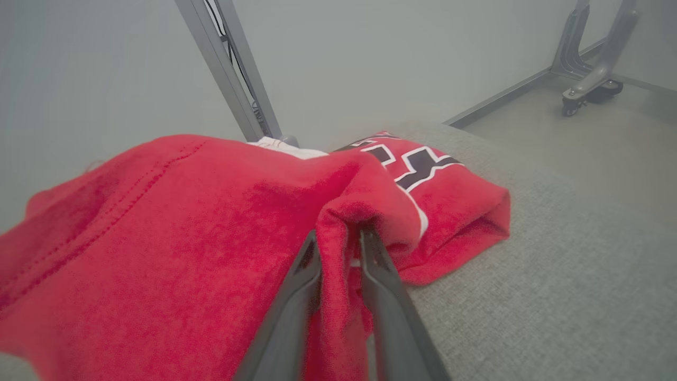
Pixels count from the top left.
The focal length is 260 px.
From the viewpoint of this photo, pixel (x=377, y=116) is 60.3 centimetres away.
Pixel (x=400, y=103) is at a depth of 60.2 centimetres.
The straight-line distance between pixel (x=377, y=116) and pixel (x=400, y=103) is 6.2 centimetres.
